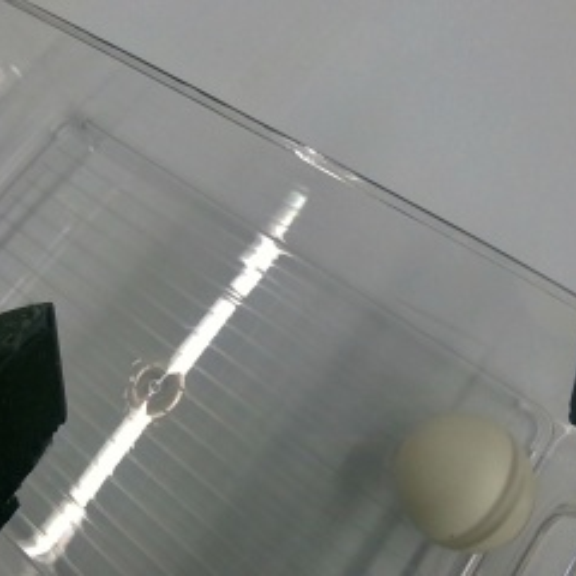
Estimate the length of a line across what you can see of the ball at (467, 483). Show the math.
Real size ≈ 4.0 cm
Edges: (399, 483), (534, 483)
Size in pixels = 534 − 399 = 135 px
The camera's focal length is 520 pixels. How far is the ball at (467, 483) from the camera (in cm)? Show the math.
Depth = focal length × real size ÷ size in pixels = 520 × 4.0 ÷ 135 = 15.4 cm
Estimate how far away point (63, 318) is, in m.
0.227
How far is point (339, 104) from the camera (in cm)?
24.3
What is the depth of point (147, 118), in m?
0.256
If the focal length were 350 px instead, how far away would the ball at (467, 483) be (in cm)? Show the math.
Depth = focal length × real size ÷ size in pixels = 350 × 4.0 ÷ 135 = 10.4 cm
